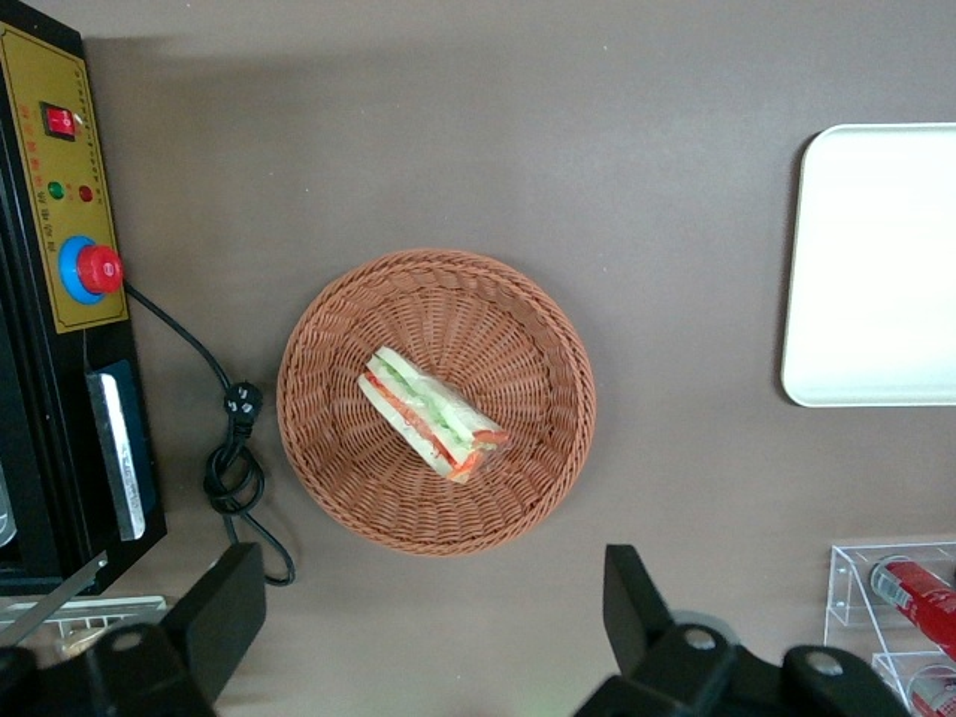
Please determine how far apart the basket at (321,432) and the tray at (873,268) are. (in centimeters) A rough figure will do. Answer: 56 cm
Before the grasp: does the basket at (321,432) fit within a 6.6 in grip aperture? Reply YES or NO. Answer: NO
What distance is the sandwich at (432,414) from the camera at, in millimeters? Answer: 489 mm
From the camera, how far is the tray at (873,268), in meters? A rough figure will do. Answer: 0.55 m
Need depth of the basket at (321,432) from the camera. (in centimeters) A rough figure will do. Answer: 57 cm
